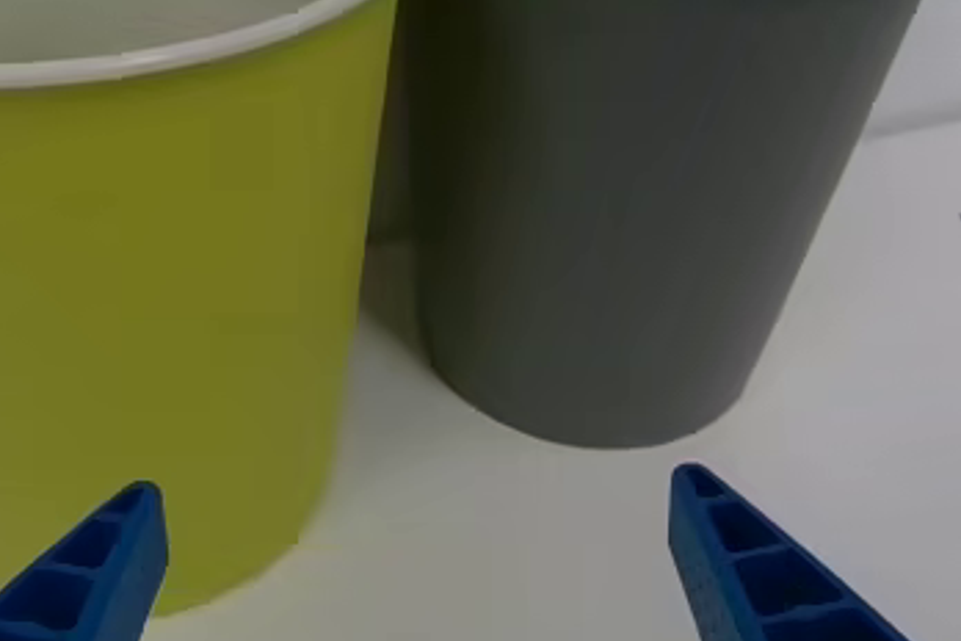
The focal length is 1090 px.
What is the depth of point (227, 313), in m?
0.303
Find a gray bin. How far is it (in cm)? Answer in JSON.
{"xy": [636, 70], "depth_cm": 33.5}
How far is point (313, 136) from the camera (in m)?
0.284
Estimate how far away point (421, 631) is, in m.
0.379
